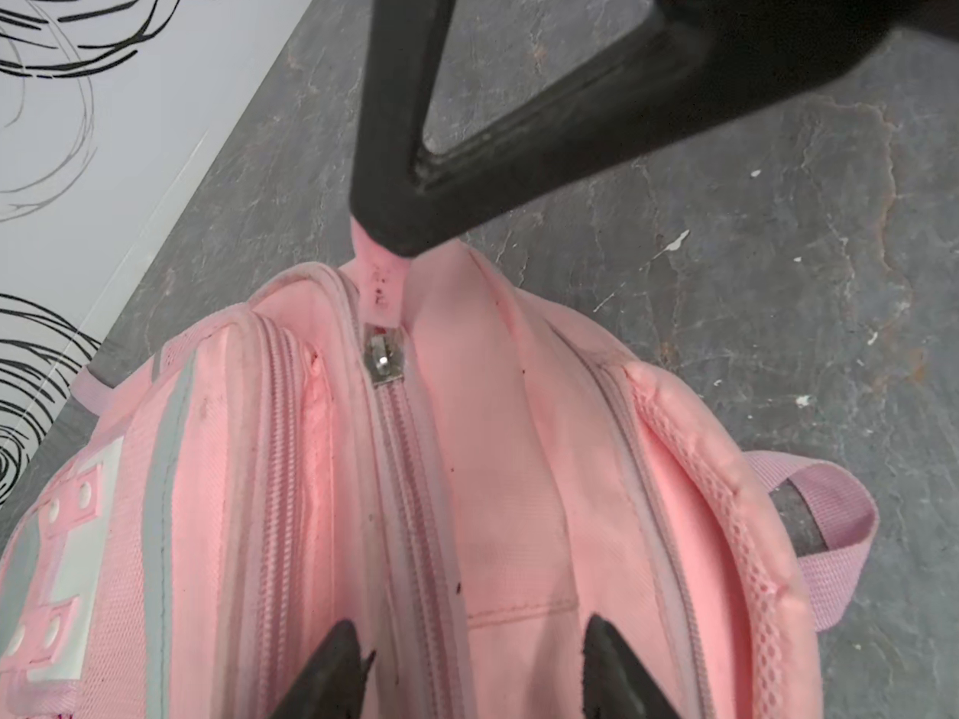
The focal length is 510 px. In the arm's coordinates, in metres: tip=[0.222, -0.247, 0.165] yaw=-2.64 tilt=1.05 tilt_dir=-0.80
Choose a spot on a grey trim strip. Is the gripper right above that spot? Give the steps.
Grey trim strip: at (170, 425)
Spot straight below the gripper: (516, 650)
Error right in the image ~ -0.101 m
Error up in the image ~ 0.058 m
Image right, in the arm's axes = (cos(yaw), sin(yaw)) = (cos(-2.64), sin(-2.64)) = (-0.877, -0.481)
Image up, in the arm's axes = (-sin(yaw), cos(yaw)) = (0.481, -0.877)
Move = error right * image right + error up * image up = -0.101 * (-0.877, -0.481) + 0.058 * (0.481, -0.877) = (0.116, -0.002) m
New position = tip + move = (0.222, -0.247) + (0.116, -0.002) = (0.338, -0.249) m
Length of the move = sqrt(0.116**2 + (-0.002)**2) = 0.116 m
Lined up (within 0.02 m)? 0.116 >= 0.02, so no
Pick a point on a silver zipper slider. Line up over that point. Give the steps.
Silver zipper slider: at (384, 343)
Spot straight below the gripper: (516, 650)
Error right in the image ~ -0.022 m
Error up in the image ~ 0.063 m
Image right, in the arm's axes = (cos(yaw), sin(yaw)) = (cos(-2.64), sin(-2.64)) = (-0.877, -0.481)
Image up, in the arm's axes = (-sin(yaw), cos(yaw)) = (0.481, -0.877)
Move = error right * image right + error up * image up = -0.022 * (-0.877, -0.481) + 0.063 * (0.481, -0.877) = (0.050, -0.045) m
New position = tip + move = (0.222, -0.247) + (0.050, -0.045) = (0.272, -0.292) m
Length of the move = sqrt(0.050**2 + (-0.045)**2) = 0.067 m
Lined up before moving (within 0.02 m)? 0.067 >= 0.02, so no
